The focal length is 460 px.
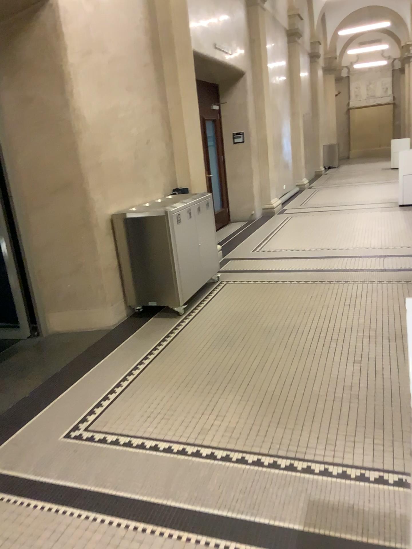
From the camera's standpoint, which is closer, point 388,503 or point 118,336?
point 388,503

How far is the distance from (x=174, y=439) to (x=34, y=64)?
302 centimetres

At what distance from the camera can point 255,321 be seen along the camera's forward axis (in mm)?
3912

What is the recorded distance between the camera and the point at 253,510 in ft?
6.34

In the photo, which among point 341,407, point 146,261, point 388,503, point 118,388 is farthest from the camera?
point 146,261

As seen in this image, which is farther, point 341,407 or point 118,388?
point 118,388

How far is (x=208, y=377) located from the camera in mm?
3070

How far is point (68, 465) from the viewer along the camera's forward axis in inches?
91.2

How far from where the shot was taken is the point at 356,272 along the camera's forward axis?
15.4 feet

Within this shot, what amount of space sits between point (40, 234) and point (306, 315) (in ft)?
7.90

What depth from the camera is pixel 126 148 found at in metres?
4.46

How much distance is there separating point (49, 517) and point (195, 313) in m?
2.44

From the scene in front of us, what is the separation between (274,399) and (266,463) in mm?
574

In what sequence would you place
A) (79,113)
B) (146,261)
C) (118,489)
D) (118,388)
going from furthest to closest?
(146,261) > (79,113) > (118,388) > (118,489)

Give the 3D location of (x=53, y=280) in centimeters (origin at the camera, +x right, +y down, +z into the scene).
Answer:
(-136, 11, 409)

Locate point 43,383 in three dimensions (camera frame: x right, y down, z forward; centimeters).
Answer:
(-114, 81, 321)

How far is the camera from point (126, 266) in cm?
419

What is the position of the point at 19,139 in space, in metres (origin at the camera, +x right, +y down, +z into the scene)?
(-1.52, -1.06, 3.74)

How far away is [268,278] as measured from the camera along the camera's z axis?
4922mm

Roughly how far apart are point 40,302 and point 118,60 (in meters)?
2.37

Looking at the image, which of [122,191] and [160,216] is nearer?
[160,216]

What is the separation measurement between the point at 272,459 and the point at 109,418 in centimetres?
103

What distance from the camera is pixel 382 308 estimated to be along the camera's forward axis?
12.7 ft
